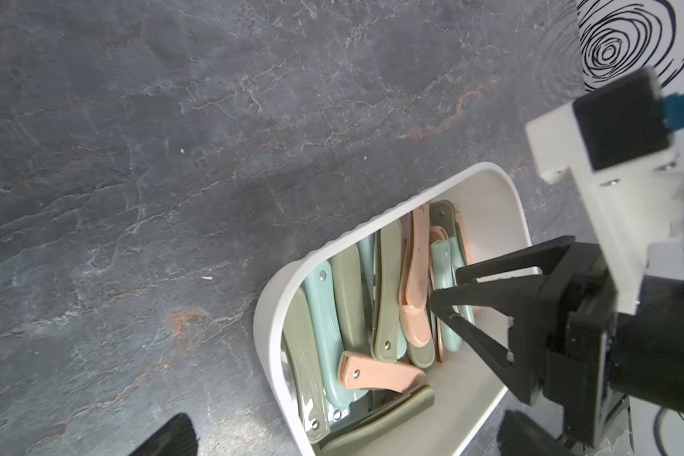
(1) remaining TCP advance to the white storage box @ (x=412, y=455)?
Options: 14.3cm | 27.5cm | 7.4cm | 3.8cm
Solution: 7.4cm
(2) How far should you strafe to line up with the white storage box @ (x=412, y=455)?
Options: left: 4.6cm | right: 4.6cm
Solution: right: 4.6cm
